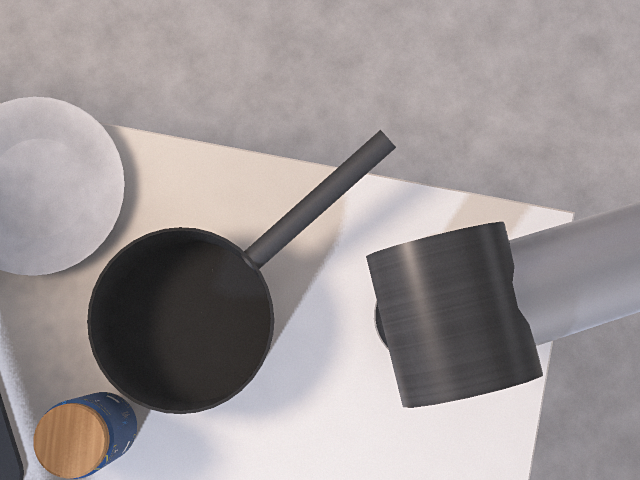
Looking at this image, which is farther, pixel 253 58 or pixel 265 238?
pixel 253 58

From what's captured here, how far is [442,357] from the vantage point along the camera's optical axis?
49.4cm

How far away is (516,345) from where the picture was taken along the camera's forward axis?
0.498m

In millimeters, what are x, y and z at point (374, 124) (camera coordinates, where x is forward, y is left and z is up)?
(1838, -93, 197)

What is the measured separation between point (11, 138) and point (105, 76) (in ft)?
2.550

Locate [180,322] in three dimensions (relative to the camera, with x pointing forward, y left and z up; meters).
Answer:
(1.074, 0.139, -0.082)

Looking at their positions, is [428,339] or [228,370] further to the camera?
[228,370]

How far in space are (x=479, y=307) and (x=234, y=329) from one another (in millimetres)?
605

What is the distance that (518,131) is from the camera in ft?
6.037

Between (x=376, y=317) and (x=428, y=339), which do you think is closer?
(x=428, y=339)

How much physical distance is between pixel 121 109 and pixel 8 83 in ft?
0.648

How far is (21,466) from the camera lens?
1.056 metres

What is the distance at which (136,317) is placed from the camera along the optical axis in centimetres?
107.4

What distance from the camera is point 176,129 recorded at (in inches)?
72.20

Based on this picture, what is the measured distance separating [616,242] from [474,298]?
0.085 m

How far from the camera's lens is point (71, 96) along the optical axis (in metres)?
1.837

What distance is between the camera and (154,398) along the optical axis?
3.389 ft

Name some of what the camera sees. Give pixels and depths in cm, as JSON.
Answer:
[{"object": "jar", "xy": [84, 434], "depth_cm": 91.6}]
